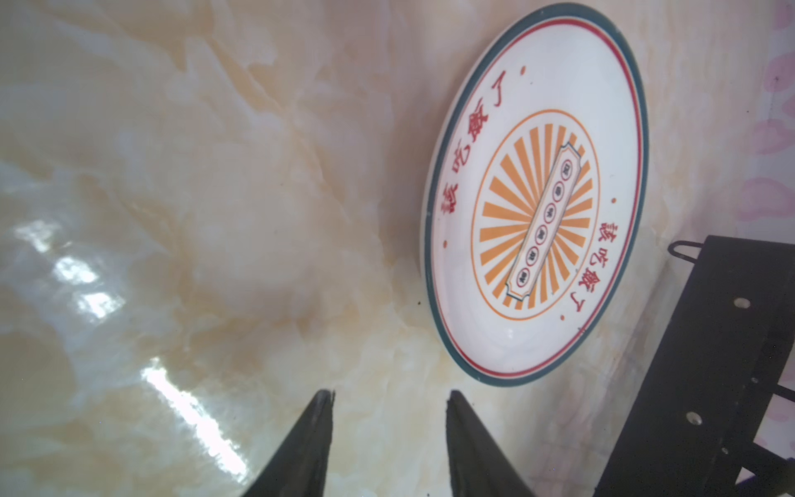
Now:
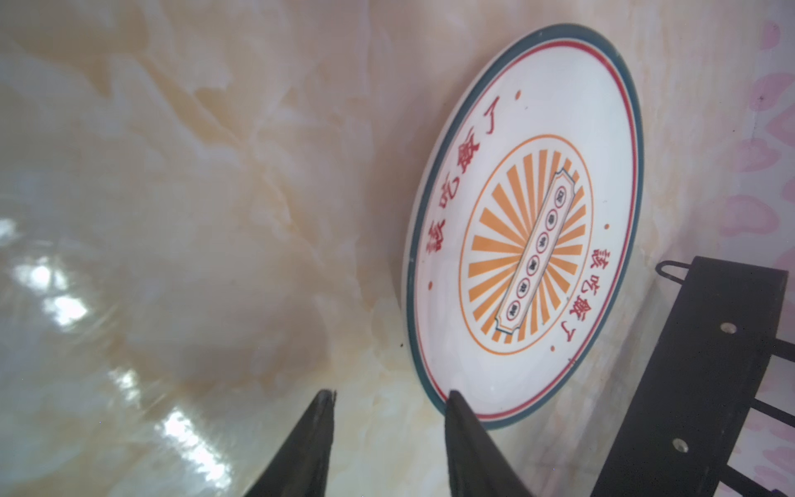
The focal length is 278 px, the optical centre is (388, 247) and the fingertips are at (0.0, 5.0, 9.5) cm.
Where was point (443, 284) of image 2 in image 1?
[456, 246]
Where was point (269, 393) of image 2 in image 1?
[305, 336]
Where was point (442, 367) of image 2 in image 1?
[458, 325]
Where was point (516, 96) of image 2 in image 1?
[522, 71]
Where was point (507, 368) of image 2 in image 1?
[519, 333]
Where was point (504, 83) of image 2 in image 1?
[510, 58]
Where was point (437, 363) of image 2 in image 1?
[454, 321]
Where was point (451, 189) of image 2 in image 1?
[463, 156]
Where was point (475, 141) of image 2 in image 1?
[484, 112]
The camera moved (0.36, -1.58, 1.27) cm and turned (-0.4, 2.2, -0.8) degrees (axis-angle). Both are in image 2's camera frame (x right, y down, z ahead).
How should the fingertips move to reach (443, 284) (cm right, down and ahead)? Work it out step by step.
Same point in image 1: (456, 246)
Lens distortion: small
Corrected for the turn = (456, 246) rotated by (0.4, -2.2, 0.8) degrees = (445, 245)
Parallax in y = 245 - 284 = -39 px
Pixels from centre = 245 - 247 = -2 px
Depth = (focal length * move down - pixels from centre * move ahead) / parallax = (278 * (-1.58) - (-2) * 1.27) / (-39) = (-439.24 - (-2.54)) / (-39) = -436.7 / (-39) = 11.2 cm
Right of the camera = (x - centre x) * depth / focal length = (443 - 388) * 11.2 / 278 = 2.2 cm
Down from the camera = (y - centre y) * depth / focal length = (284 - 247) * 11.2 / 278 = 1.5 cm
Offset = (right, down, depth) - fingertips = (2.2, 1.5, 11.2) - (0.0, 5.0, 9.5) = (2.2, -3.5, 1.7) cm
Would the fingertips close on that exact spot? no
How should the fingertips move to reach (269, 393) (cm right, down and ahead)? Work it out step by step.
Same point in image 1: (305, 336)
Lens distortion: small
Corrected for the turn = (305, 336) rotated by (0.4, -2.2, 0.8) degrees = (292, 334)
Parallax in y = 334 - 393 = -59 px
Pixels from centre = 334 - 247 = 87 px
Depth = (focal length * move down - pixels from centre * move ahead) / parallax = (278 * (-1.58) - 87 * 1.27) / (-59) = (-439.24 - 110.49) / (-59) = -549.73 / (-59) = 9.3 cm
Right of the camera: about -4.0 cm
Down from the camera: about 4.6 cm
Offset = (right, down, depth) - fingertips = (-4.0, 4.6, 9.3) - (0.0, 5.0, 9.5) = (-4.0, -0.4, -0.2) cm
Would the fingertips close on that exact spot? maybe
